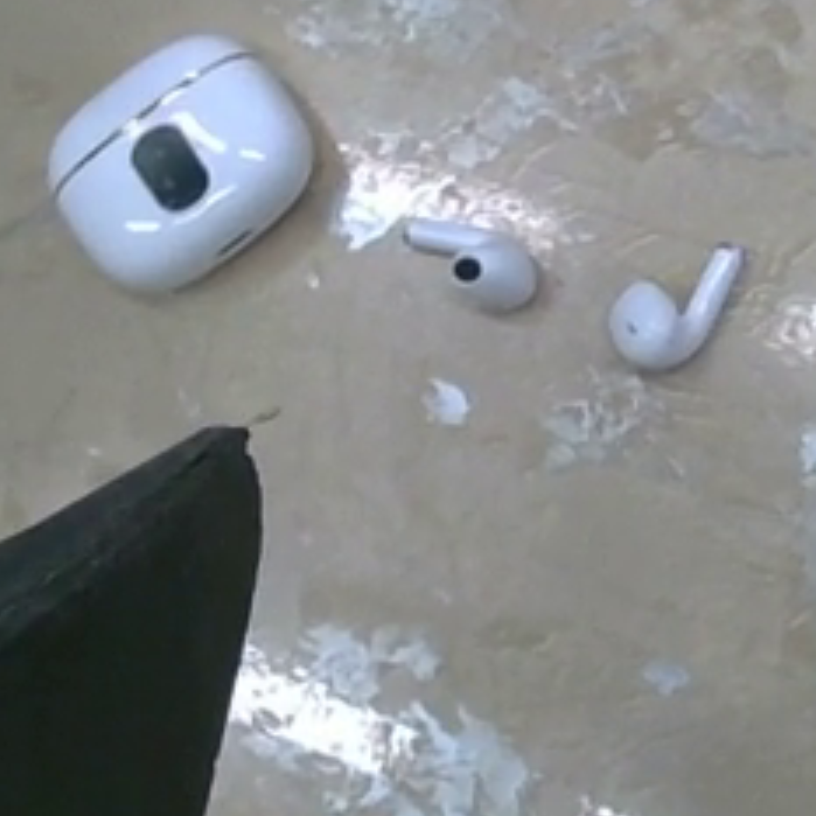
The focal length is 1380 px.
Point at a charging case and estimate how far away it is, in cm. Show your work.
Pixel: (176, 166)
Edge pixels: (80, 239), (282, 88)
Apparent size = sqrt((282 - 80)^2 + (239 - 88)^2) = 252 px
Physical size: about 5.2 cm
Distance from the camera = focal length * physical size / apparent size = 1380 * 5.2 / 252 = 28.5 cm
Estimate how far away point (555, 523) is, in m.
0.278
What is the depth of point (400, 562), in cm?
28.2
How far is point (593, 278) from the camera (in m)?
0.287
